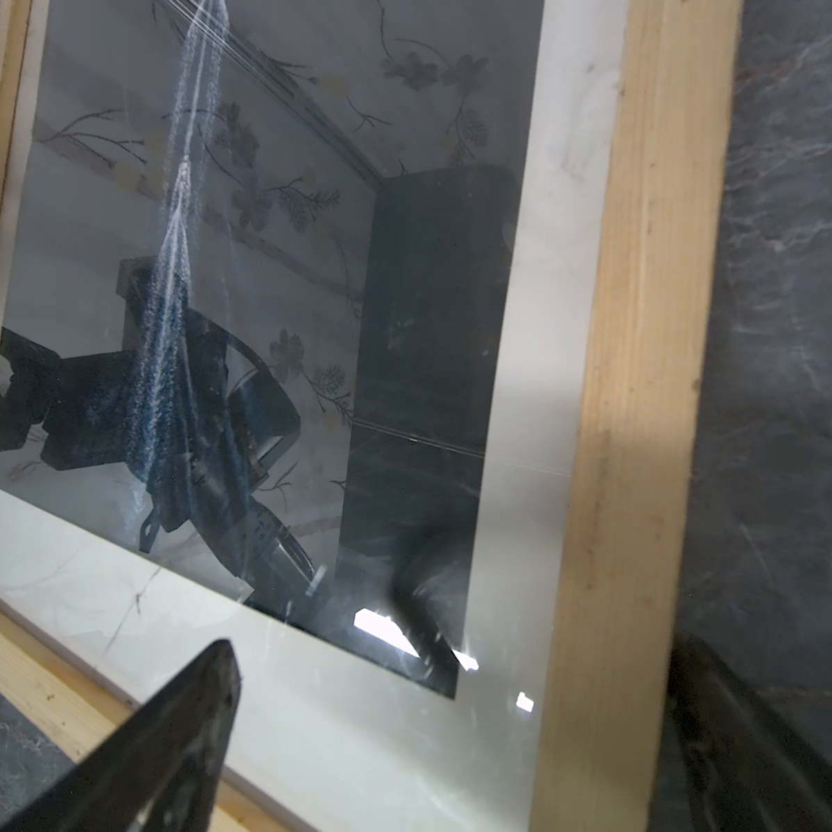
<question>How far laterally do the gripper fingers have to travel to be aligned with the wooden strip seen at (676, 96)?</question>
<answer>4.6 centimeters right</answer>
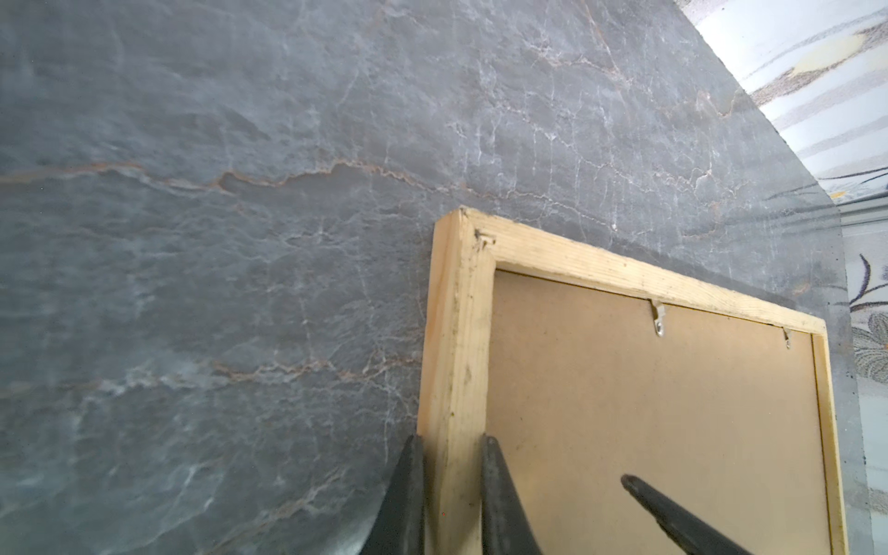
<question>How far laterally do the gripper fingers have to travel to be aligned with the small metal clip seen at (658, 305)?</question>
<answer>11.8 centimeters right</answer>
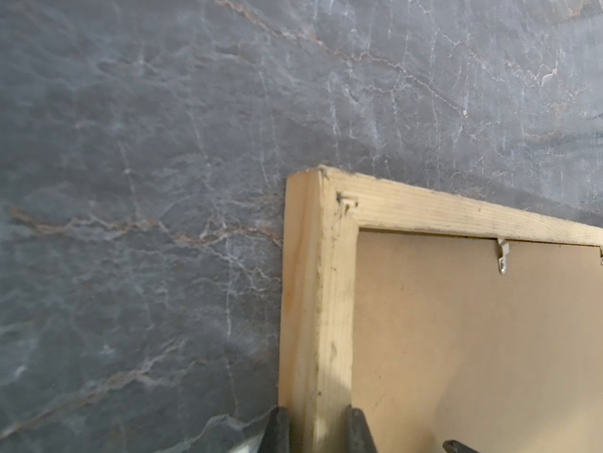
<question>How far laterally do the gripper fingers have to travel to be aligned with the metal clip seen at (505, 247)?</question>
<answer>10.1 centimeters right</answer>
